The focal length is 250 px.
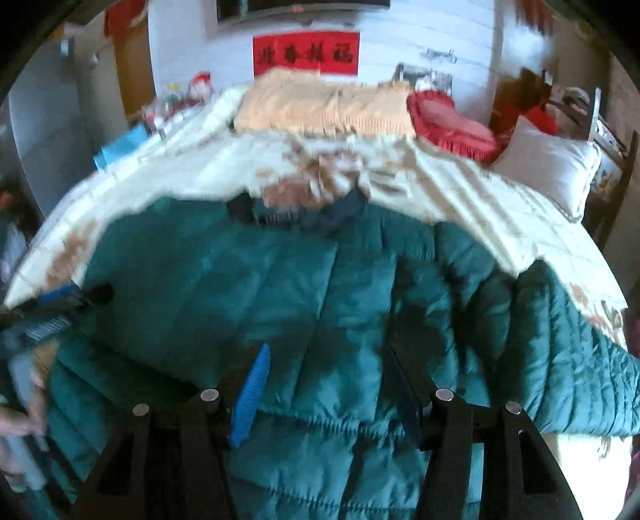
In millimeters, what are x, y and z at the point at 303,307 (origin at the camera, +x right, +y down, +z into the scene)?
(-13, 16, 158)

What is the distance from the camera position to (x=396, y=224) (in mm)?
242

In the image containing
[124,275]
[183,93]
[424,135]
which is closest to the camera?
[124,275]

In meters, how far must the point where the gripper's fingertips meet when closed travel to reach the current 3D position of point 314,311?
0.03

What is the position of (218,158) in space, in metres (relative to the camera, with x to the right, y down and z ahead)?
(-0.221, -0.261, 0.444)

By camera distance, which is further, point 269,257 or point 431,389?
point 269,257

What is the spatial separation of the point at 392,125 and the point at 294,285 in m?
0.77

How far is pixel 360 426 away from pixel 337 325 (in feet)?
0.22

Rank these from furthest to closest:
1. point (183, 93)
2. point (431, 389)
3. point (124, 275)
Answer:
point (183, 93)
point (124, 275)
point (431, 389)

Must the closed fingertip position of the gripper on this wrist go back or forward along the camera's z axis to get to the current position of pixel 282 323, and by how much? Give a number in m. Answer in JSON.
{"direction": "forward", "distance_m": 0.021}

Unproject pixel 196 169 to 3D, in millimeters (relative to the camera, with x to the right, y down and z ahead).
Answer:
(-262, -234, 426)

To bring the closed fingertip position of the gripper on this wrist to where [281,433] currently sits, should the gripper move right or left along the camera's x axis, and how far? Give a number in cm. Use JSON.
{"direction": "left", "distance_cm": 2.6}

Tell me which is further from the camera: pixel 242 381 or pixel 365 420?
pixel 365 420

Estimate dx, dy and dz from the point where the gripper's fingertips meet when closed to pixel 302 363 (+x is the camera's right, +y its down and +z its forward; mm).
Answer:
(-13, 11, 9)

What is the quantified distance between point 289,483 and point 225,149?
1.982ft

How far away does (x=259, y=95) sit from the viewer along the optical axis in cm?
71.5

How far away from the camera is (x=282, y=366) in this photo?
137 millimetres

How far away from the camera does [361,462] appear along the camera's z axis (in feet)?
0.38

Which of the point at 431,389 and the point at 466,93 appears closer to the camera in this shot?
the point at 431,389

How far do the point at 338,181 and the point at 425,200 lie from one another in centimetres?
13.6

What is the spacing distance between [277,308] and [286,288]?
1.7cm

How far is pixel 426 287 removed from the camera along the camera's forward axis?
0.566ft

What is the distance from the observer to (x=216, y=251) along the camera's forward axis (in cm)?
18.6

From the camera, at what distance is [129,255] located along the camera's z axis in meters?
0.18

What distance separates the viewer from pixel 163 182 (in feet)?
1.32

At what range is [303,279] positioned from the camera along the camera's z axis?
0.17m

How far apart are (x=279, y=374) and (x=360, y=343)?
52 millimetres
